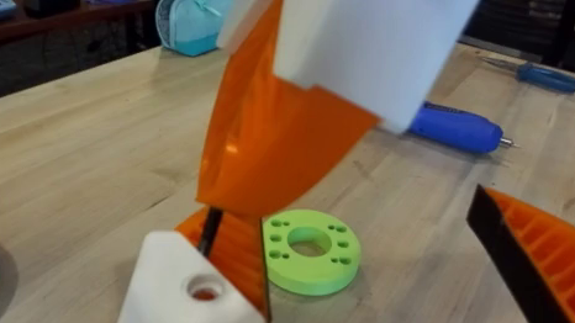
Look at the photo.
Figure out whether pixel [302, 98] or pixel [418, 221] is nearer the camera.
1) pixel [302, 98]
2) pixel [418, 221]

1) pixel [302, 98]

How much distance separates the camera from pixel [480, 81]?
1) 0.776 metres
2) 1.160 metres

1) 0.776 metres

What's the as-the-crow-flies distance from pixel [531, 159] to pixel [505, 1]?
1) 0.389 metres
2) 2.413 metres
3) 1.314 metres
4) 0.715 metres

3) 1.314 metres

Need depth of pixel [323, 91] from the camera.
1) 0.093 metres
2) 0.257 metres
3) 0.154 metres

1) 0.093 metres

What depth does the camera see pixel [531, 159] at?
1) 0.572 metres
2) 0.284 metres

1) 0.572 metres

Quick one: pixel [267, 9] nearer the lens than pixel [505, 1]?
1) No
2) Yes

2) Yes

Taking depth into account, what's the distance between pixel [323, 91] and pixel [302, 98]?

0.005 metres

